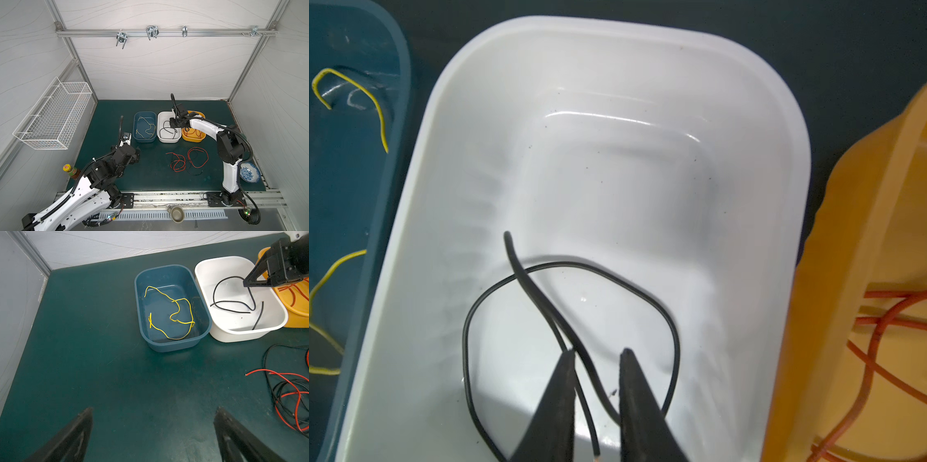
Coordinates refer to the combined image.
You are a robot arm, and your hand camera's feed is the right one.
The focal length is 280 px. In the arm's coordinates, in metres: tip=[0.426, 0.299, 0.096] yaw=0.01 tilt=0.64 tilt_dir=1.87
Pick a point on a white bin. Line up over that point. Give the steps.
White bin: pixel (615, 35)
Where the gripper would land: (620, 315)
Gap right in the image ~ 0.008 m
Gap up in the image ~ 0.123 m
Image right, in the arm's axes = (cos(yaw), sin(yaw)) = (cos(0.01), sin(0.01)) = (1.000, 0.010)
Image up, in the arm's axes = (-sin(yaw), cos(yaw)) = (-0.010, 1.000)
Move = gap right * image right + gap up * image up = 0.008 * (1.000, 0.010) + 0.123 * (-0.010, 1.000) = (0.007, 0.123) m
Target = tip + move = (0.426, 0.299) + (0.007, 0.123) = (0.433, 0.422) m
Distance to move = sqrt(0.007**2 + 0.123**2) = 0.123 m
Lined up before moving (within 0.02 m)? 0.123 >= 0.02, so no
